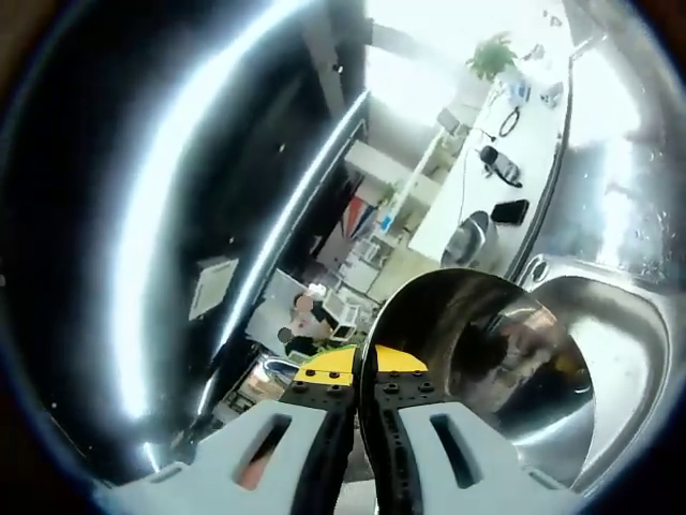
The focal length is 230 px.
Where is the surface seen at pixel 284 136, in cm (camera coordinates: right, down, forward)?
(-96.3, -160.4, 295.2)

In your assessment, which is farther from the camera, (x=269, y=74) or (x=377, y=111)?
(x=377, y=111)

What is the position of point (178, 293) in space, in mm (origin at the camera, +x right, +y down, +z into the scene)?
(-2205, 597, 2257)

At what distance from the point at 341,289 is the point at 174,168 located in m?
3.491

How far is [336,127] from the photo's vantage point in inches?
169.08

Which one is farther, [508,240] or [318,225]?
[318,225]

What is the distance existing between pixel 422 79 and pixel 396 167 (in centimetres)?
263.4

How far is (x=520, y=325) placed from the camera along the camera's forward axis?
15.4cm

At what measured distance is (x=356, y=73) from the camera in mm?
3636

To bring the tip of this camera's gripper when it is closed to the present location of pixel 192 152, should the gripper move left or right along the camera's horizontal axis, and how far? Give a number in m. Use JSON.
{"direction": "left", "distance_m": 1.490}

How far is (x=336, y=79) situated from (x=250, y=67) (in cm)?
208.6

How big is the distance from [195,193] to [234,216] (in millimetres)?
874

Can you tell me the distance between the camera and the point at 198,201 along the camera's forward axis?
6.722 ft

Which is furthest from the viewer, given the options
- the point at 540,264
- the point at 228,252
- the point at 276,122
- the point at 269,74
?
the point at 228,252

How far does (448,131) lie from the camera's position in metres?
3.268

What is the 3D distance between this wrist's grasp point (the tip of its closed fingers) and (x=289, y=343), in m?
3.563

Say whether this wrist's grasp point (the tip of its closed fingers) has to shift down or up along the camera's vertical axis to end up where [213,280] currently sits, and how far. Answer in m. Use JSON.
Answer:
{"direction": "down", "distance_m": 0.424}

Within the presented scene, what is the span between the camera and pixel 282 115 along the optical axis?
260.8 cm

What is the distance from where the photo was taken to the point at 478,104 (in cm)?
285.9

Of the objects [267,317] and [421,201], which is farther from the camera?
[267,317]

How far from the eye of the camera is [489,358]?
15.4 centimetres

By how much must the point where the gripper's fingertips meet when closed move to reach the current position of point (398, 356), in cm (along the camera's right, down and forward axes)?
(2.4, -0.2, -3.3)

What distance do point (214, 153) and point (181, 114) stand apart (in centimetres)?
76.5

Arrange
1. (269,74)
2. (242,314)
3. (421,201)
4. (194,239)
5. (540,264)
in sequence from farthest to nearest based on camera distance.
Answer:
(242,314) > (421,201) > (194,239) > (269,74) > (540,264)

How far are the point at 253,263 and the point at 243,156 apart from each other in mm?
2187

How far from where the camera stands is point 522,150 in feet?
1.843

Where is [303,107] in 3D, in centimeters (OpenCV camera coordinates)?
(-70.5, -209.6, 292.9)
